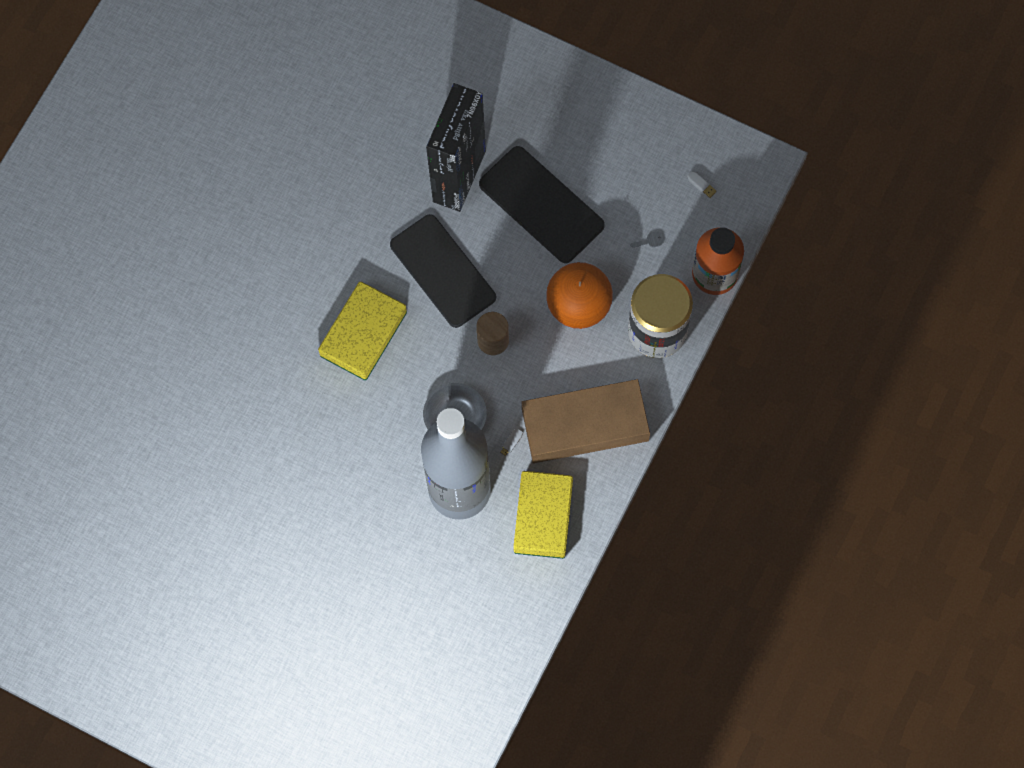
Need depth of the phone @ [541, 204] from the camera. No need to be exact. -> around 2.9 m
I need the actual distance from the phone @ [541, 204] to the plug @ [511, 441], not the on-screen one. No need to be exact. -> around 0.3 m
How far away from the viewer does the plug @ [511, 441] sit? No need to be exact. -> around 2.8 m
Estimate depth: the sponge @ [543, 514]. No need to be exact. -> around 2.7 m
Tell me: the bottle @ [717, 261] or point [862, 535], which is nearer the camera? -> the bottle @ [717, 261]
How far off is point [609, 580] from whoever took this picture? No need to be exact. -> around 3.6 m
